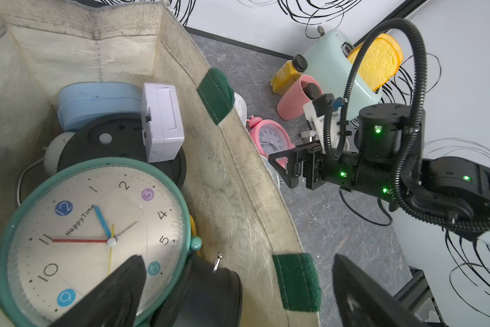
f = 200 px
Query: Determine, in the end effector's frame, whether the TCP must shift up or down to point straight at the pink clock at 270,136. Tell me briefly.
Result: Go down.
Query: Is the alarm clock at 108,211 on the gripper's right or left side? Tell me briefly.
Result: Easy: left.
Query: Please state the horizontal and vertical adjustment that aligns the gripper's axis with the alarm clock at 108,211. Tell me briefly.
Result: You'd move 10.6 cm left and 3.0 cm down.
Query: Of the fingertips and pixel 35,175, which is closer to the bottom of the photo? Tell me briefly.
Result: The fingertips are nearer the bottom of the photo than pixel 35,175.
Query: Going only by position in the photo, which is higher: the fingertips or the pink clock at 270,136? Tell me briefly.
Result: In the photo, the pink clock at 270,136 appears higher than the fingertips.
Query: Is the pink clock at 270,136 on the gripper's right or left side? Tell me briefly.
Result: Easy: right.
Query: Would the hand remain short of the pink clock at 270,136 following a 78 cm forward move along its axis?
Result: no
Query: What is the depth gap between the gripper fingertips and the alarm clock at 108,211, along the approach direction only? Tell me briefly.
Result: 6.3 cm ahead.
